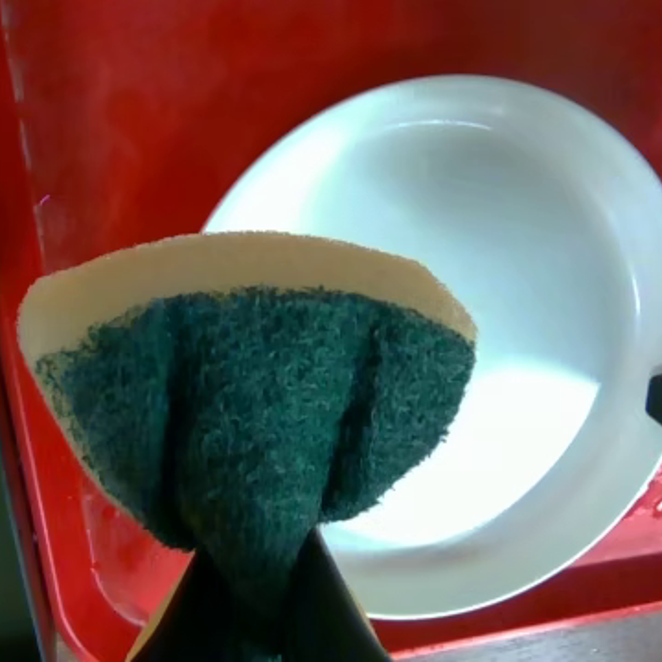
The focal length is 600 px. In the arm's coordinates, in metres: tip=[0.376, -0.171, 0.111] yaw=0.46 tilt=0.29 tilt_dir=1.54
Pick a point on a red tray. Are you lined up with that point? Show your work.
Red tray: pixel (125, 98)
Where the gripper would land: (262, 543)
Error right in the picture ≈ -0.028 m
Error up in the picture ≈ 0.087 m
Picture right, in the arm's axes = (cos(yaw), sin(yaw)) = (cos(0.46), sin(0.46)) = (0.896, 0.444)
Picture up, in the arm's axes = (-sin(yaw), cos(yaw)) = (-0.444, 0.896)
Move = error right × picture right + error up × picture up = -0.028 × (0.896, 0.444) + 0.087 × (-0.444, 0.896) = (-0.064, 0.066) m
New position = tip + move = (0.376, -0.171) + (-0.064, 0.066) = (0.312, -0.105) m
Distance to move = √((-0.064)² + 0.066²) = 0.092 m
Lined up (within 0.02 m)? 0.092 ≥ 0.02, so no
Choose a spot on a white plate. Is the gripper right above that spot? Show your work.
White plate: pixel (456, 171)
Where the gripper would land: (262, 543)
Error right in the picture ≈ 0.080 m
Error up in the picture ≈ 0.065 m
Picture right, in the arm's axes = (cos(yaw), sin(yaw)) = (cos(0.46), sin(0.46)) = (0.896, 0.444)
Picture up, in the arm's axes = (-sin(yaw), cos(yaw)) = (-0.444, 0.896)
Move = error right × picture right + error up × picture up = 0.080 × (0.896, 0.444) + 0.065 × (-0.444, 0.896) = (0.043, 0.094) m
New position = tip + move = (0.376, -0.171) + (0.043, 0.094) = (0.419, -0.077) m
Distance to move = √(0.043² + 0.094²) = 0.103 m
Lined up (within 0.02 m)? 0.103 ≥ 0.02, so no
